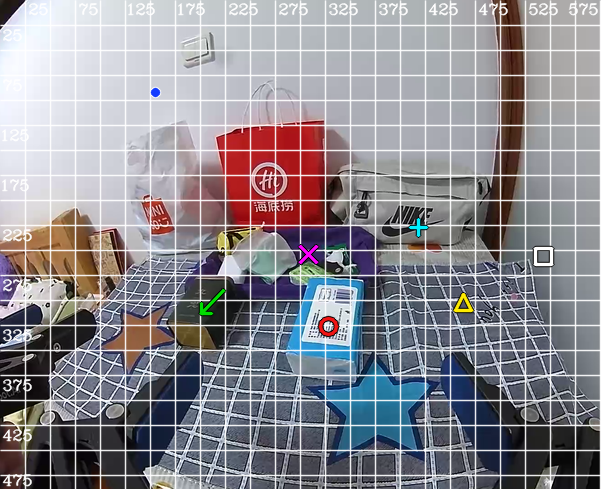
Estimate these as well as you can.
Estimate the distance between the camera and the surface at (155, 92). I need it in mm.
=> 647
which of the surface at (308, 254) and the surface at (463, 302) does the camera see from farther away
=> surface at (308, 254)
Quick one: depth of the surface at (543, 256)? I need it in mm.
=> 460
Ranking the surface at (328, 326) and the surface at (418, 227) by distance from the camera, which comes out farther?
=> surface at (418, 227)
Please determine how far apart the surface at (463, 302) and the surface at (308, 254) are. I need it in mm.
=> 339
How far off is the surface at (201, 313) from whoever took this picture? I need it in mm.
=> 401
